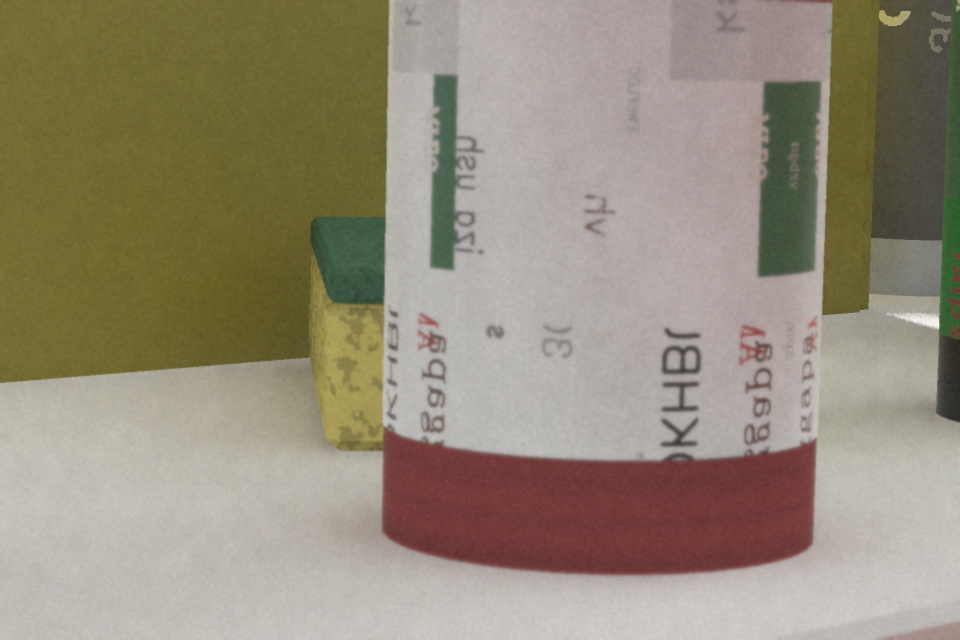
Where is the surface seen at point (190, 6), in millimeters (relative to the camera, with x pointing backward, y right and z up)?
(-528, -57, 62)

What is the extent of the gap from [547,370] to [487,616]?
38 millimetres

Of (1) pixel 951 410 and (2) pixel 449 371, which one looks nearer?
(2) pixel 449 371

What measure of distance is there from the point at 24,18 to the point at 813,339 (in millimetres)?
206

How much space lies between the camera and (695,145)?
1.106ft

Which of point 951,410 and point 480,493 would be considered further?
point 951,410

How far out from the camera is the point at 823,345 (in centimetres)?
59.5

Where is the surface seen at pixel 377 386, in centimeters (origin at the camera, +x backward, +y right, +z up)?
(-43.3, -1.7, -1.1)

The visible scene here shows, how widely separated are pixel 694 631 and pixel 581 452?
0.037m

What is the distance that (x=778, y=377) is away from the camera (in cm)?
34.8

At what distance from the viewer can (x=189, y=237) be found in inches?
20.99

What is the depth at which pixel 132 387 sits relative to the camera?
50.6 centimetres

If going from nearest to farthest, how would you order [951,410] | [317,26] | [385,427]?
[385,427] < [951,410] < [317,26]

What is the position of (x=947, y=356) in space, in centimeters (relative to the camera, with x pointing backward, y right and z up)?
(-48.5, 8.5, -0.7)

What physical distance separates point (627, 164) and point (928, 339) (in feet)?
0.948

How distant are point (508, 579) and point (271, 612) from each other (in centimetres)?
3.6

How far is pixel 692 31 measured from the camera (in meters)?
0.335

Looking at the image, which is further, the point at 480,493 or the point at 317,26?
the point at 317,26

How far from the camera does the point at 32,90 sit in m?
0.507

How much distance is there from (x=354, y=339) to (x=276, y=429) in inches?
1.31

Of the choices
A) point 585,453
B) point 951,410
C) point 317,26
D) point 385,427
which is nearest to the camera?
point 585,453

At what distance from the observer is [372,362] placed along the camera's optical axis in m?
0.433

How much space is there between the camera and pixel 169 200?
529 millimetres
